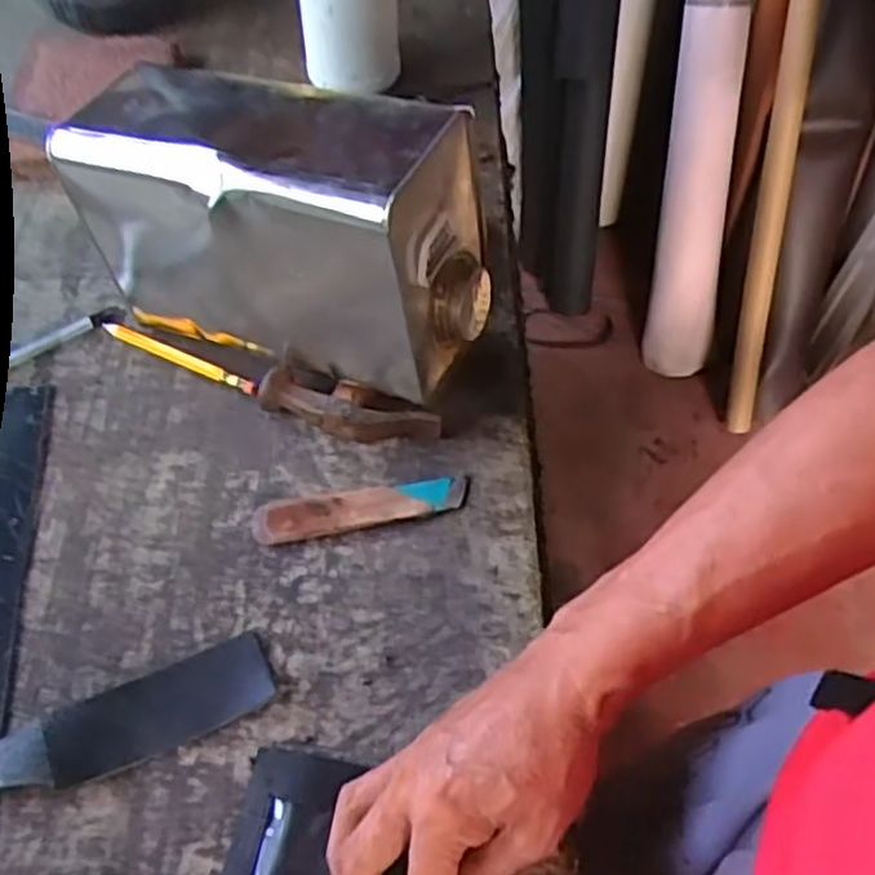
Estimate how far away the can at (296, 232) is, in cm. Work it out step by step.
Edges: (48, 157), (481, 215)
True size ≈ 27.6 cm
Apparent size = √((481 − 48)² + (215 − 157)²) = 437 px
Focal length ≈ 850 px
Depth = focal length × true size ÷ apparent size = 850 × 27.6 ÷ 437 = 53.7 cm
